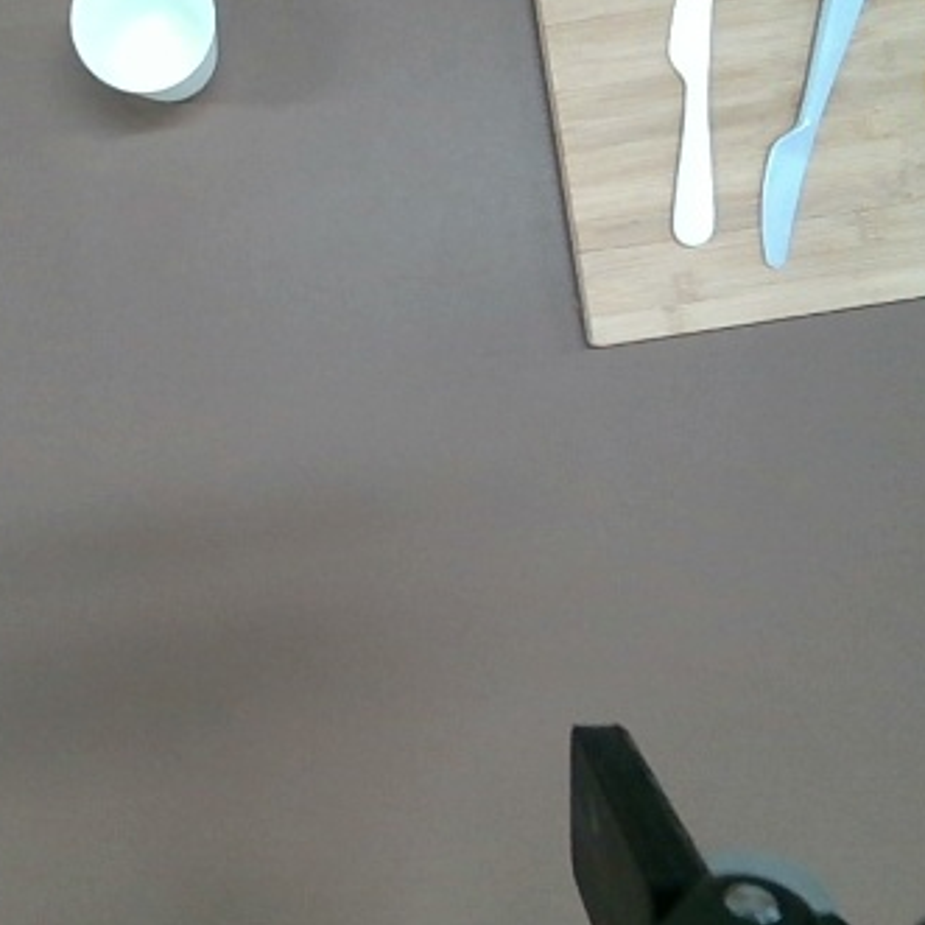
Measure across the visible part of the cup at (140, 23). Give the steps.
Real size ~ 7.5 cm
Edge pixels: (71, 23), (213, 23)
Size in pixels = 213 - 71 = 142 px
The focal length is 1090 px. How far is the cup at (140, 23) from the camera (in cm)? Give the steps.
Distance from the camera = focal length * real size / size in pixels = 1090 * 7.5 / 142 = 57.6 cm
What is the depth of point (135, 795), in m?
0.664
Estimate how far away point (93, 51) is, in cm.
57.2
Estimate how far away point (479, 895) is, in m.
0.656
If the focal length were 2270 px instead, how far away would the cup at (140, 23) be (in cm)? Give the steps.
Distance from the camera = focal length * real size / size in pixels = 2270 * 7.5 / 142 = 119.9 cm
